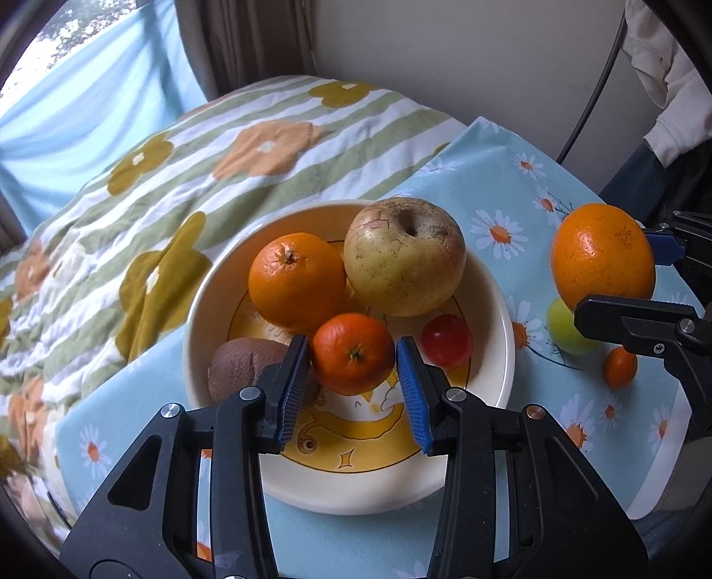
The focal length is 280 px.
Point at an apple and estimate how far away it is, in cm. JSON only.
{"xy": [404, 246], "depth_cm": 13.0}
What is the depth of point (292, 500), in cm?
9.6
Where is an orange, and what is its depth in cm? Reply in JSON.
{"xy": [297, 276], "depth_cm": 14.3}
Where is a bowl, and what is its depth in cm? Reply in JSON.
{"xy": [352, 457], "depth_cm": 13.1}
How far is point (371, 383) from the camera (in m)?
0.100
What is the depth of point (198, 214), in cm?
45.6
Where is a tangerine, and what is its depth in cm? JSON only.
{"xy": [352, 348], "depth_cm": 9.7}
